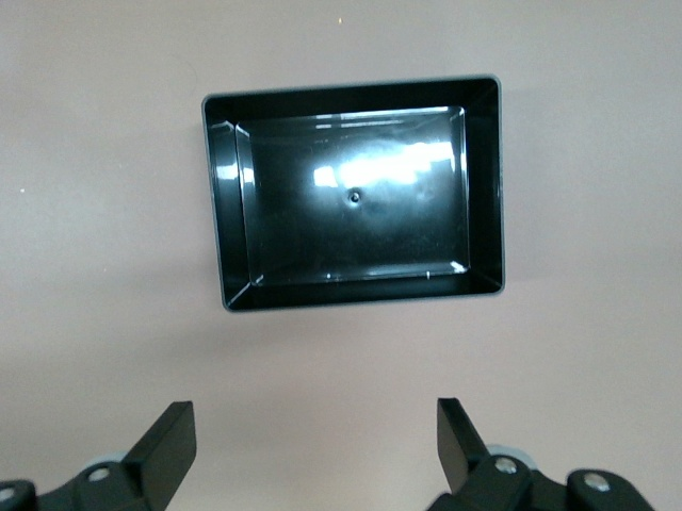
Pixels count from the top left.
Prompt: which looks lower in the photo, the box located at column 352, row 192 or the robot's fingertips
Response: The robot's fingertips.

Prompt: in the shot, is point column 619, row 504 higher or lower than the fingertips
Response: Lower.

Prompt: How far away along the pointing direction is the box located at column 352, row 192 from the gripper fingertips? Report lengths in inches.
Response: 15.6 in.

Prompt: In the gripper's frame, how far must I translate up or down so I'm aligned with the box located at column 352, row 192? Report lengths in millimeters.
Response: 101 mm up.

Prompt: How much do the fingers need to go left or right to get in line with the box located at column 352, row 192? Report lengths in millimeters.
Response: 26 mm to the right.

